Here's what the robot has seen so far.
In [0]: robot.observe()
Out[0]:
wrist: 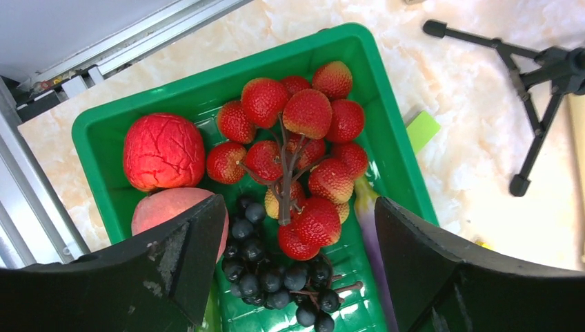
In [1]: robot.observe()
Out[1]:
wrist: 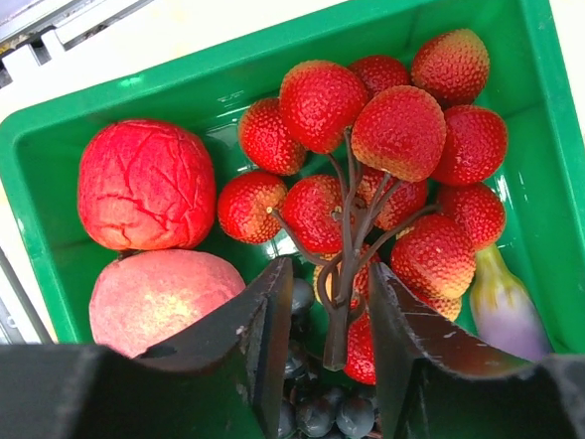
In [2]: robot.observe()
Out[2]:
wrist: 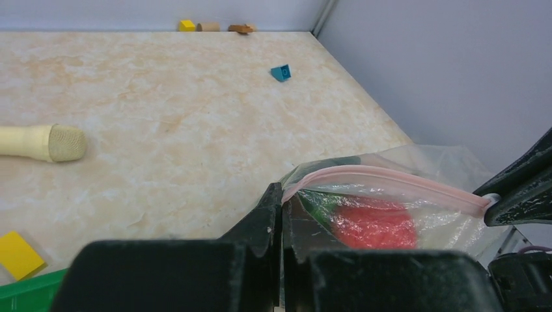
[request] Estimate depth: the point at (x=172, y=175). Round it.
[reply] 41 centimetres
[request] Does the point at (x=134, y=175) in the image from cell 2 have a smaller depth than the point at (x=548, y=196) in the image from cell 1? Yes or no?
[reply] No
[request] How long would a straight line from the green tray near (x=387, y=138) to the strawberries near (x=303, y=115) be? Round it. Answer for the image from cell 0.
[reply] 8 centimetres
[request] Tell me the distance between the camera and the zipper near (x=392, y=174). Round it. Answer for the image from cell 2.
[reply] 16 centimetres
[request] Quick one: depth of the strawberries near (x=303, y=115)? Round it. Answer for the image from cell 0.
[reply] 22 centimetres
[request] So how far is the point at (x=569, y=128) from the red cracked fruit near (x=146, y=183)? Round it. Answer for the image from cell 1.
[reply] 18 centimetres
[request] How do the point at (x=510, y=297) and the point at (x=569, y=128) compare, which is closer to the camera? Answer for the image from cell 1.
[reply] The point at (x=569, y=128)
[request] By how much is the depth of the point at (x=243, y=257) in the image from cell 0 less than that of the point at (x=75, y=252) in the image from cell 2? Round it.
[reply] 6 centimetres
